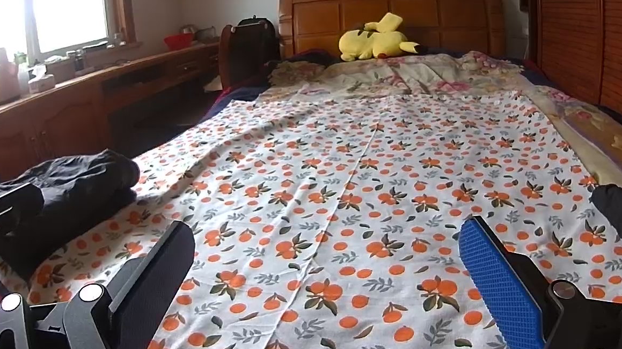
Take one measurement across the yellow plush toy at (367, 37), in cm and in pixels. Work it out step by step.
Real span ~ 38.0 cm
Opposite edges: (339, 41), (401, 33)
Span in the image = sqrt((401 - 339)**2 + (41 - 33)**2) = 63 px
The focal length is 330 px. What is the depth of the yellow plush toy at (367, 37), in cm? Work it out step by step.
Depth = focal length * real span / span in the image = 330 * 38.0 / 63 = 199.0 cm
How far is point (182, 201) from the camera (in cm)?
64.2
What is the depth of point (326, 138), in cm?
95.0
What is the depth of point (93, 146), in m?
1.19
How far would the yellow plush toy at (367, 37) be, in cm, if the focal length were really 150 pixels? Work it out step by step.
Depth = focal length * real span / span in the image = 150 * 38.0 / 63 = 90.5 cm
